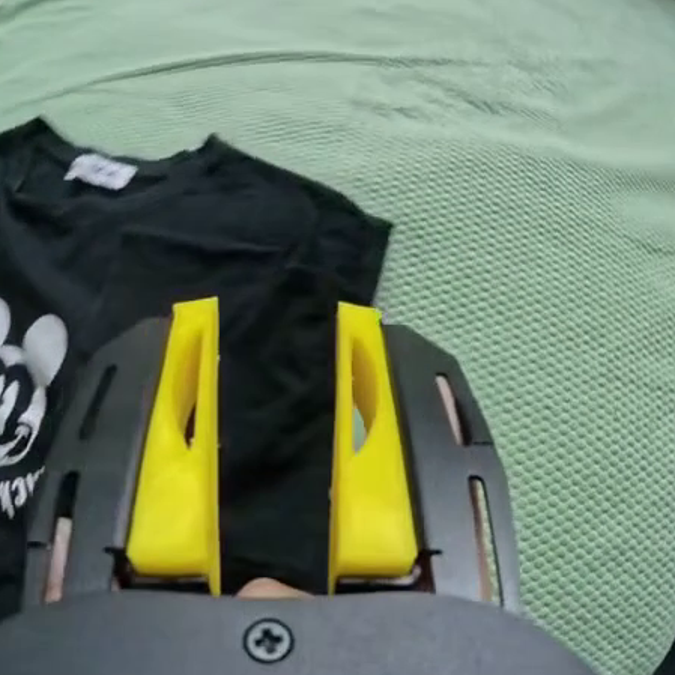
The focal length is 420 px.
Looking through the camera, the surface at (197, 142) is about 13.1 in away.
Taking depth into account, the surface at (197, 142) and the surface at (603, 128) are 16.8 in apart.
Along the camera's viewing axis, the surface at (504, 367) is 10.6 in out.
